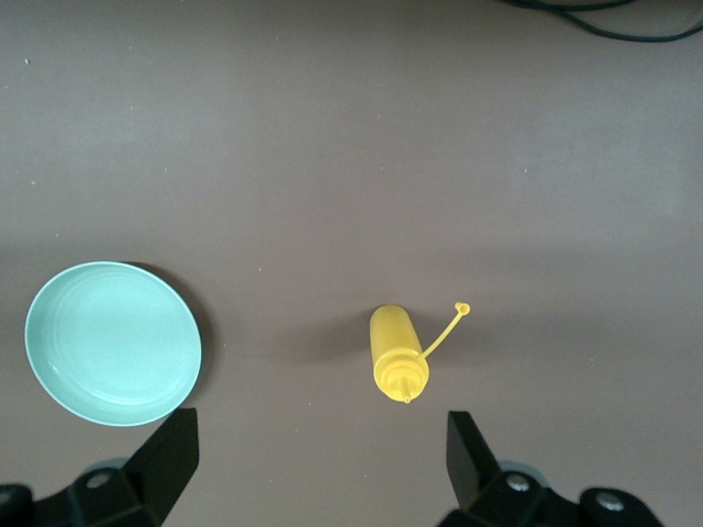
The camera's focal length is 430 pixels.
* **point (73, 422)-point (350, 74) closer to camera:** point (350, 74)
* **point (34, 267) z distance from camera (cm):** 48.5
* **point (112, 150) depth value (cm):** 46.1
